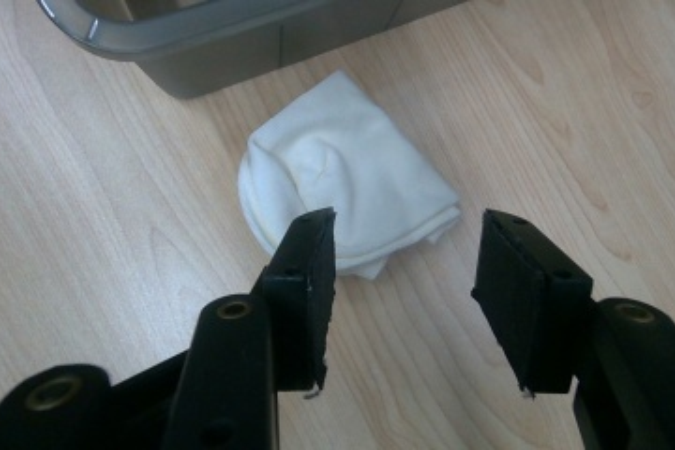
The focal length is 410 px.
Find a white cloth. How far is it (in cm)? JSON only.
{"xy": [330, 156], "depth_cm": 18.4}
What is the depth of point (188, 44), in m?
0.12
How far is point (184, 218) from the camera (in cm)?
19.4
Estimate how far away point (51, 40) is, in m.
0.19
